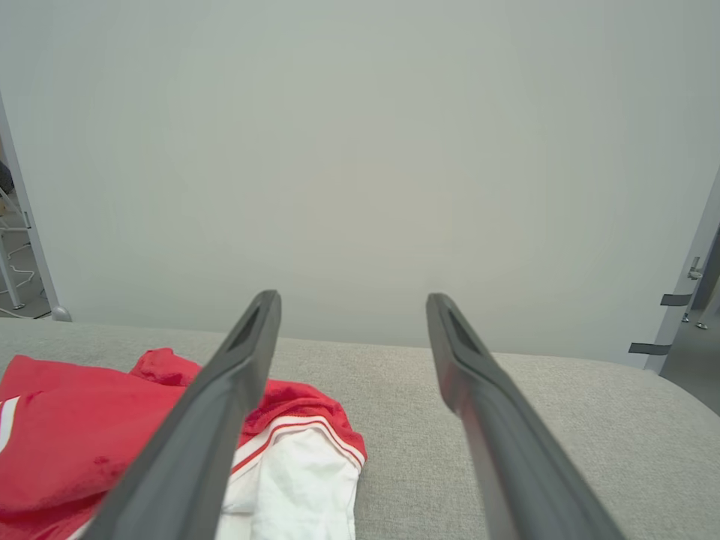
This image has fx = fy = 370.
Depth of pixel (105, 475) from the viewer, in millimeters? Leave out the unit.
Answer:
226
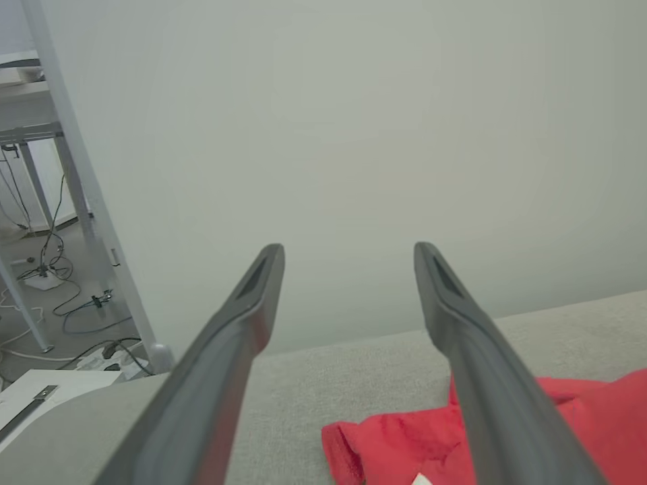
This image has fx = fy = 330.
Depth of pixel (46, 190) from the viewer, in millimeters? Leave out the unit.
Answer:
2248
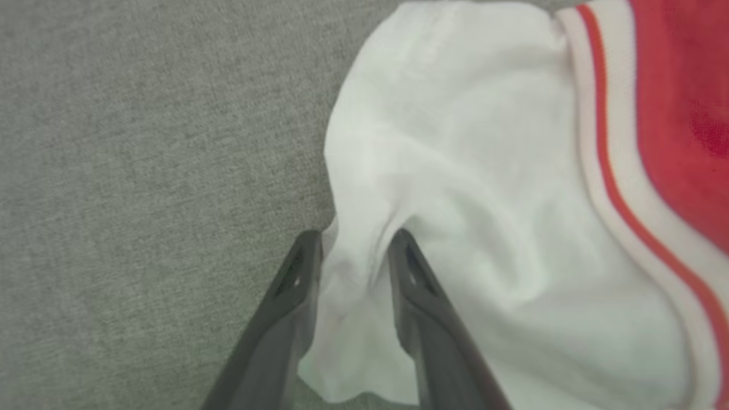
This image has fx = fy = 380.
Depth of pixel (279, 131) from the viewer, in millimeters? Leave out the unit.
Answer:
113
